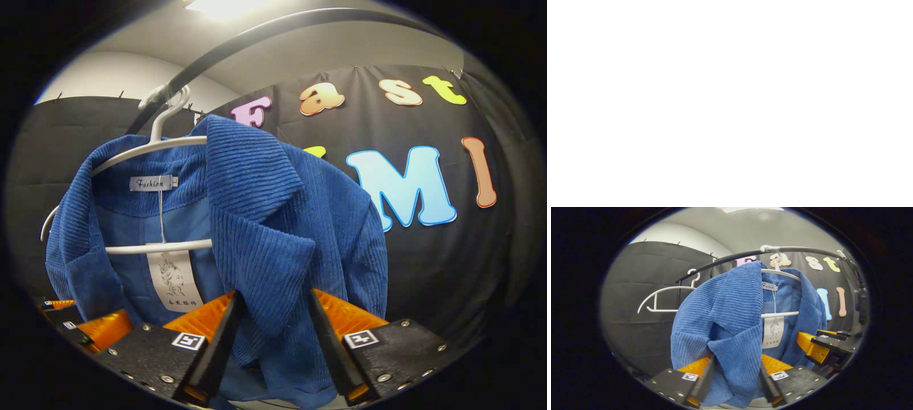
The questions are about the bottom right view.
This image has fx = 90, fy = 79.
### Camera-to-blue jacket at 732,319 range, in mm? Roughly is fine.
113

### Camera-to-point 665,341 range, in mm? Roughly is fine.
673

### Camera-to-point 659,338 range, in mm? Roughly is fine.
632

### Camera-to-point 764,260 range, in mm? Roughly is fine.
843

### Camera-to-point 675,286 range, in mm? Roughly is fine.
265

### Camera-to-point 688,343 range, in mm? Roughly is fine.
103

